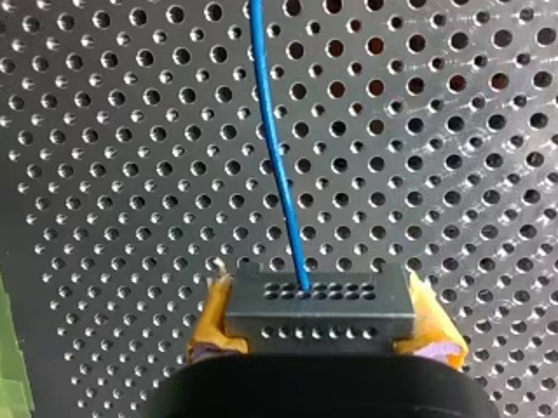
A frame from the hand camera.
<question>Can you tell if the surface at <74, 295> is closer to the camera than the surface at <494, 241>? Answer yes or no.</question>
<answer>No</answer>
<question>Can you tell how far the surface at <450, 183> is from the camera, in mm?</question>
<answer>278</answer>
<question>Checking: how far is the surface at <389, 133> from my camera right now, in mm?</question>
<answer>275</answer>
